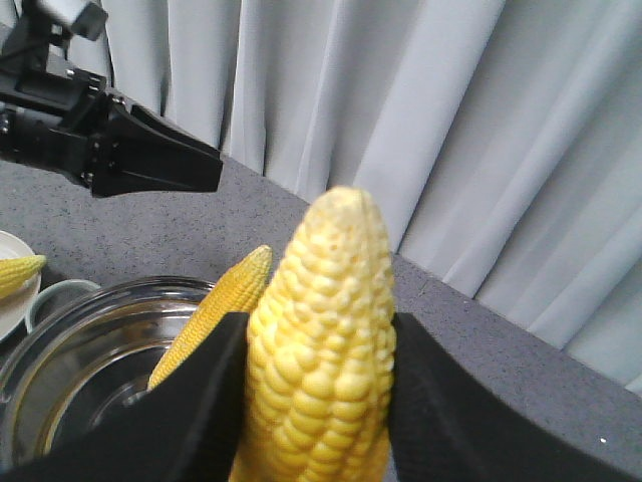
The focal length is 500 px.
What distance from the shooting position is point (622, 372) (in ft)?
2.136

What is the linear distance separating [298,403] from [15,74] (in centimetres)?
29.5

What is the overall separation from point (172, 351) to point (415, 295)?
380 mm

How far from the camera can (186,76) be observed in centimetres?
77.8

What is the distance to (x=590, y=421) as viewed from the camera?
0.610 m

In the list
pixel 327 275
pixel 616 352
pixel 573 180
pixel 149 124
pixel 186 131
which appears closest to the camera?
pixel 327 275

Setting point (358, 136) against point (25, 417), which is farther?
point (358, 136)

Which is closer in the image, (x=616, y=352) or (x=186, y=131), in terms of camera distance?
(x=616, y=352)

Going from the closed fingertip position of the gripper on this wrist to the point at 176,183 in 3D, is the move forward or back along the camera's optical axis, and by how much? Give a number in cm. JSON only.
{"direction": "forward", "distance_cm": 20.2}

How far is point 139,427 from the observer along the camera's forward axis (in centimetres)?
7.0

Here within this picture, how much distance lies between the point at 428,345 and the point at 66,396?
0.427m

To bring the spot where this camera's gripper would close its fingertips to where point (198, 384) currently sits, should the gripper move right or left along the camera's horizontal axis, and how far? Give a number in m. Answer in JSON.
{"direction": "left", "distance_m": 0.020}

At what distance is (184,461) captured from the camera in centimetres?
6.2

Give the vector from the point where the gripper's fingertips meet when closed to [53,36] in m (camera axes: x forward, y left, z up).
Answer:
(0.194, 0.168, 0.150)

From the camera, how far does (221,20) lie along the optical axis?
0.703 m

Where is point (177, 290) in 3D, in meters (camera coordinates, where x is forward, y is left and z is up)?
(0.465, 0.134, -0.060)

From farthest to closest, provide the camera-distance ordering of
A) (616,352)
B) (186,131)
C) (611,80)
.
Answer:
(186,131) → (616,352) → (611,80)

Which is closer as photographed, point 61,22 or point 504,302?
point 61,22

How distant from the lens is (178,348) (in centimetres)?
41.6

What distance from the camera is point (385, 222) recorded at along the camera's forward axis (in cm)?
71.2

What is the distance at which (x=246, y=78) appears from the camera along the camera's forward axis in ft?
2.295

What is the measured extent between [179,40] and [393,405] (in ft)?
2.408

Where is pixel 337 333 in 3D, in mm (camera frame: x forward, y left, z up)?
(101, -3, -22)

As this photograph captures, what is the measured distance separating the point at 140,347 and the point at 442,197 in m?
0.415

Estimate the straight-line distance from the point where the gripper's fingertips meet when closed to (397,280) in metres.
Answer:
0.603

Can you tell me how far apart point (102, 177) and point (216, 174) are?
6.9cm

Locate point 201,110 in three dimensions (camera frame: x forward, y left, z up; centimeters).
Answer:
(81.2, 19.6, 18.8)
